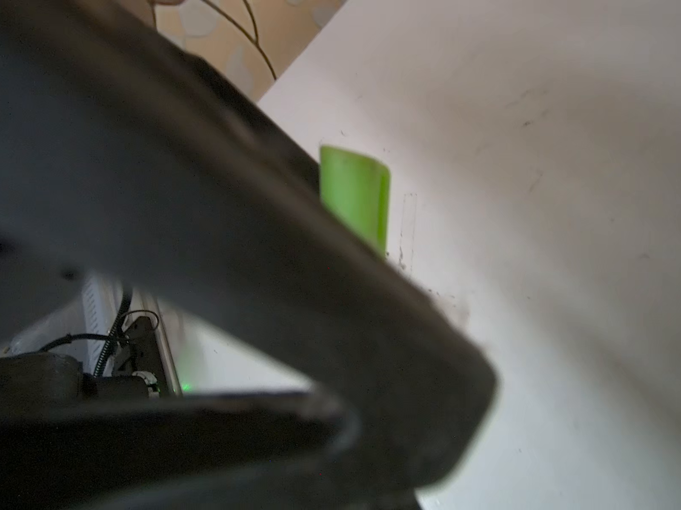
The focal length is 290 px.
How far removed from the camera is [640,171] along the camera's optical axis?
0.202 meters

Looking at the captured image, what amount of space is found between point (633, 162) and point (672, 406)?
15.1 centimetres

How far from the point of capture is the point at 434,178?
26.4cm

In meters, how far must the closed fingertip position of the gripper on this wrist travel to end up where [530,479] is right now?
0.167

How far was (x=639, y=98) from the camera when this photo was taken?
21.6 centimetres

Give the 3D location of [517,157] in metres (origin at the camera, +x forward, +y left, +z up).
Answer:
(0.239, -0.148, 0.076)

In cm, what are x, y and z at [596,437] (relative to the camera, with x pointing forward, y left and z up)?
(17.4, -15.4, -10.3)

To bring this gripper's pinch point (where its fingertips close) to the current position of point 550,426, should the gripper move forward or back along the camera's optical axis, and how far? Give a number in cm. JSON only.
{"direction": "forward", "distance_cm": 8.8}

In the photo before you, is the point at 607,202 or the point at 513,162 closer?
the point at 607,202

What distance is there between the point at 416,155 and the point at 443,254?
0.322ft

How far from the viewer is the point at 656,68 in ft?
0.711

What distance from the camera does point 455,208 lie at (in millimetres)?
248

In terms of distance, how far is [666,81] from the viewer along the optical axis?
0.212m

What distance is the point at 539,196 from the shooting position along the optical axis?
22.4 centimetres

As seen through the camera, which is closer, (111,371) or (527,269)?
(527,269)

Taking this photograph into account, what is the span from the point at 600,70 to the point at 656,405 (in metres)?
0.234

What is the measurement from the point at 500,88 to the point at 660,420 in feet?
0.836

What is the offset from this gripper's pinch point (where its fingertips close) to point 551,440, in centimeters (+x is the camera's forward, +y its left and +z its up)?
(8.6, -13.2, -6.0)

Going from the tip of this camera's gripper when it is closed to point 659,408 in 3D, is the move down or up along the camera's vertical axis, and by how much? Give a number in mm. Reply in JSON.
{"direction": "down", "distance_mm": 34}

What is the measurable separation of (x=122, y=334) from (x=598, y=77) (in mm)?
562

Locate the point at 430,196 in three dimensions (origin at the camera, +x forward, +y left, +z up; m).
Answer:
(0.260, -0.082, 0.050)

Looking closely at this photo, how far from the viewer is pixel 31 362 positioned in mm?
235

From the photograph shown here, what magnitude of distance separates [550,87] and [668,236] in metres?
0.140

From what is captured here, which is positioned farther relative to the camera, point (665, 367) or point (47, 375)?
point (47, 375)

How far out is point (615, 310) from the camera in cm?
18.7

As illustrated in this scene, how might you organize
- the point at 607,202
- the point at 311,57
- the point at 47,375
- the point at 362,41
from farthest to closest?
the point at 311,57 → the point at 362,41 → the point at 47,375 → the point at 607,202

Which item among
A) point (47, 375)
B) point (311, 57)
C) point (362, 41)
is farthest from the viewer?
point (311, 57)
